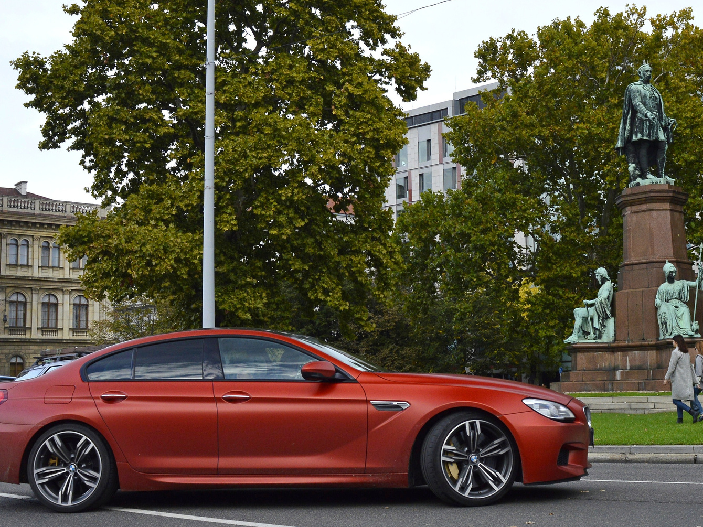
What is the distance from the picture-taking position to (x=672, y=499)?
7415 mm

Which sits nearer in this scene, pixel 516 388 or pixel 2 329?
pixel 516 388

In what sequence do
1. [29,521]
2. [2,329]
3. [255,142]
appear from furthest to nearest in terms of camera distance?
[2,329]
[255,142]
[29,521]

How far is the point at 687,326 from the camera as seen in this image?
68.2 feet

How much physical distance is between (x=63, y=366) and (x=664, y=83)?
105ft

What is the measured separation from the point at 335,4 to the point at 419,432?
64.4 ft

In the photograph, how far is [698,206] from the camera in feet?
109

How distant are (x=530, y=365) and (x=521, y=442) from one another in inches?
1956

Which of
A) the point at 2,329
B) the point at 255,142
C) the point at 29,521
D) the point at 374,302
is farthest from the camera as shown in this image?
the point at 2,329

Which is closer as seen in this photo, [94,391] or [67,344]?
[94,391]

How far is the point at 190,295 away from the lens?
932 inches

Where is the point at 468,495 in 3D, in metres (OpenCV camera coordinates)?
(0.90, 1.78, 7.00)

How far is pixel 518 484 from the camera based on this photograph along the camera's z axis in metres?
8.52

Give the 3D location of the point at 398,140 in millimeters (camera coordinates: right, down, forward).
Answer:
(1216, -3193, 23589)

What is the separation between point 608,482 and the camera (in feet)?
29.2

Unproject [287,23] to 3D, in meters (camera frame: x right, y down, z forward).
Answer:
(-1.74, -6.55, 24.82)

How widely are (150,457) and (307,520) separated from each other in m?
1.45

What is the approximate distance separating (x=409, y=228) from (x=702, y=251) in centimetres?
1119

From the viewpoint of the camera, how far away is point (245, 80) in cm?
2298

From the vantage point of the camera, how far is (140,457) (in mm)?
7218

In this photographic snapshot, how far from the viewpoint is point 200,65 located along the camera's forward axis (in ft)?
72.6

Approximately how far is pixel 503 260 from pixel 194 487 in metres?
29.4

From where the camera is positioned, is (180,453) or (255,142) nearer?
(180,453)
